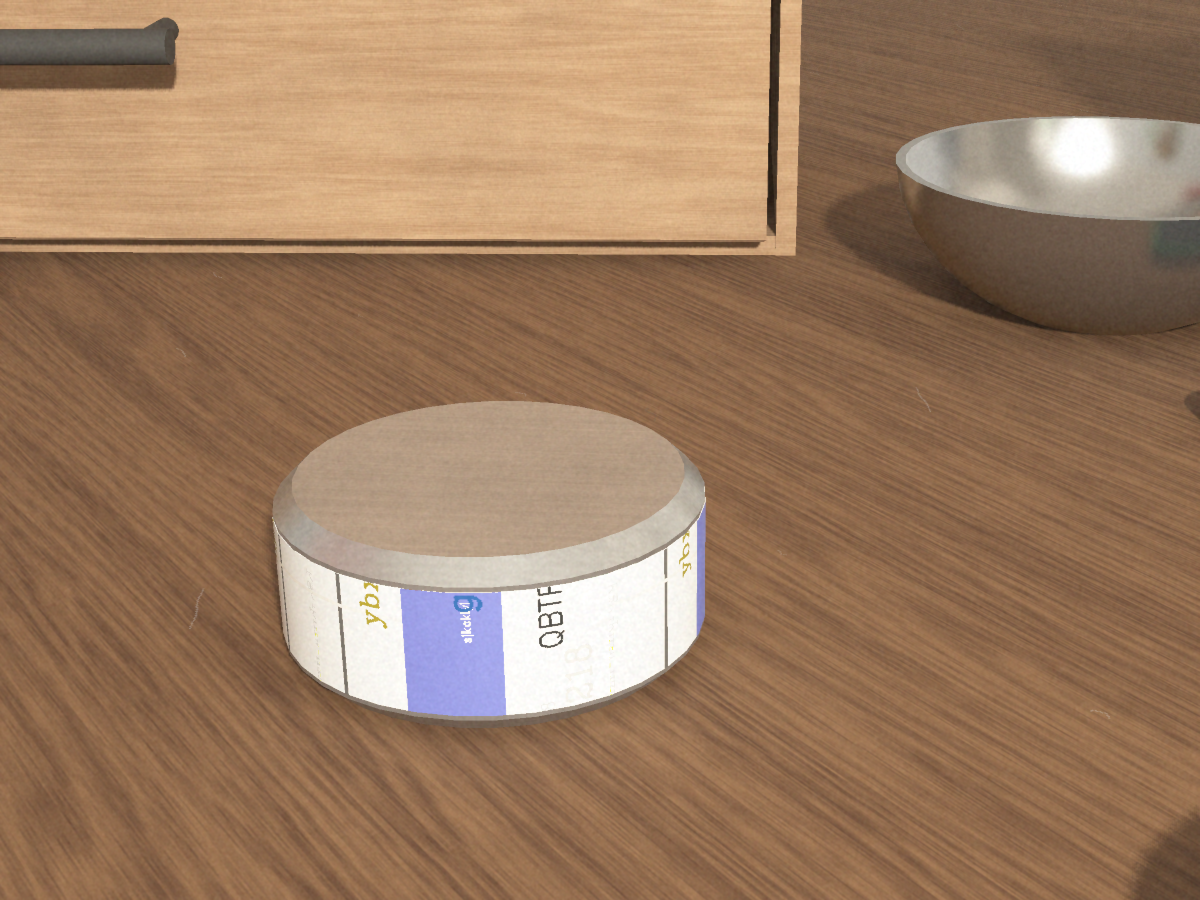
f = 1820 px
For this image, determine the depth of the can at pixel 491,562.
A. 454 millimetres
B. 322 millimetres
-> B. 322 millimetres
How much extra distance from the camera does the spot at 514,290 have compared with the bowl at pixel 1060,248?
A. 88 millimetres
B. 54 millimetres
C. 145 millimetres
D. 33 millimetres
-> A. 88 millimetres
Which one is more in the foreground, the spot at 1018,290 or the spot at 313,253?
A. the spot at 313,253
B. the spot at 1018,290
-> B. the spot at 1018,290
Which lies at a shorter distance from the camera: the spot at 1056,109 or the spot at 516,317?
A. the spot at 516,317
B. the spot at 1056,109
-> A. the spot at 516,317
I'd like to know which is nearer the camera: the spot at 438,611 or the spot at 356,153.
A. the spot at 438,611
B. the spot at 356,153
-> A. the spot at 438,611
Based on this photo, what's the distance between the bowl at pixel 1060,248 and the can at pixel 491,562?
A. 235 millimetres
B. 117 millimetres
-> A. 235 millimetres
